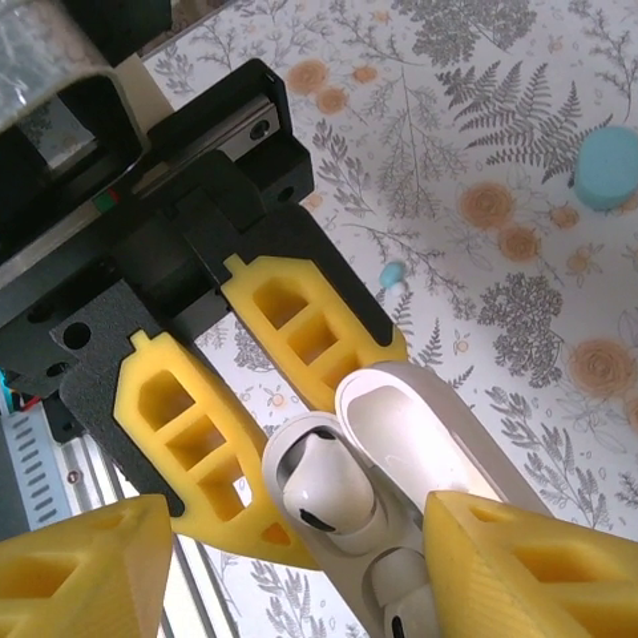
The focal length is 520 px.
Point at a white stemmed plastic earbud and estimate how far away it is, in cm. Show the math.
Position in the image: (328, 492)
Edges: (300, 459), (372, 548)
Span in pixels = √((372 - 300)² + (548 - 459)²) = 114 px
Physical span ≈ 2.1 cm
Distance = focal length · physical span / span in pixels = 520 · 2.1 / 114 = 9.6 cm
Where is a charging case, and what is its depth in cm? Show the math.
Position in the image: (408, 428)
Edges: (308, 548), (479, 421)
Span in pixels = √((479 - 308)² + (548 - 421)²) = 213 px
Physical span ≈ 4.0 cm
Distance = focal length · physical span / span in pixels = 520 · 4.0 / 213 = 9.8 cm
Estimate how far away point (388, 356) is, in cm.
11.5
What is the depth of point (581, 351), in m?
0.357
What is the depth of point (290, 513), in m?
0.099
